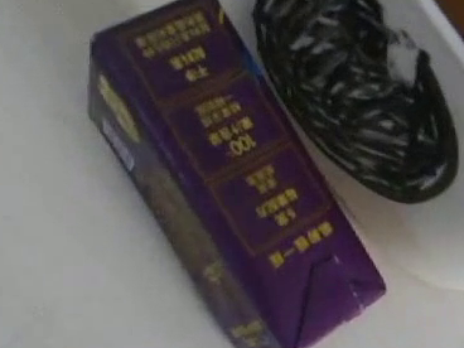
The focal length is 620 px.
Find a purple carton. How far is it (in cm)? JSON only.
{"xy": [236, 174], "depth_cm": 14.9}
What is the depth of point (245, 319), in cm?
16.0
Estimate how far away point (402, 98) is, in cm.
14.4
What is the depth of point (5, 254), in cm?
17.3
